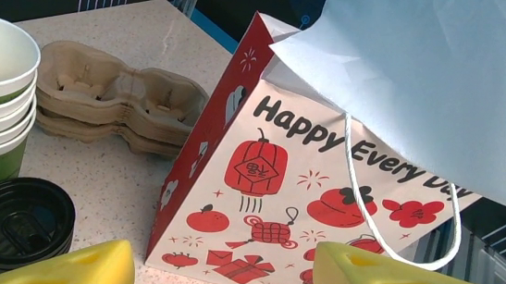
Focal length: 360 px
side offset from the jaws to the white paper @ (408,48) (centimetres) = 11.4 to the right
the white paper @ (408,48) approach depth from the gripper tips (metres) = 0.156
